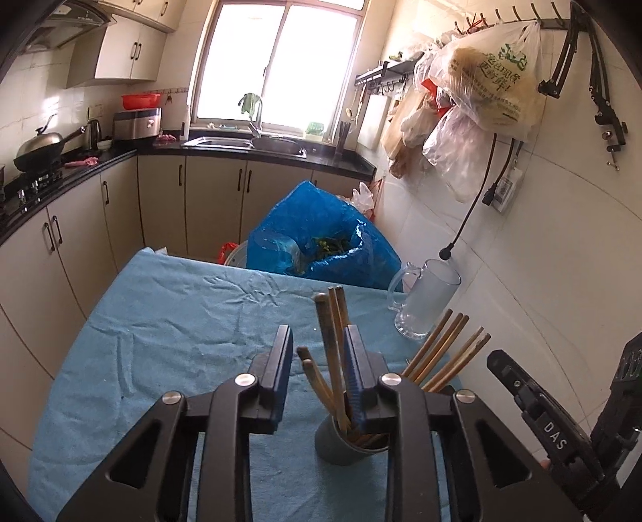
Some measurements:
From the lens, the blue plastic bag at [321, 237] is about 79.8 centimetres away.
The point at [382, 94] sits 119.7 centimetres from the camera.
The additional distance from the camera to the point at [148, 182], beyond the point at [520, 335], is 81.5 centimetres.
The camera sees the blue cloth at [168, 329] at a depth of 34.3 centimetres.
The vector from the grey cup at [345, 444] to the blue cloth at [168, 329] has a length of 31.9 centimetres.
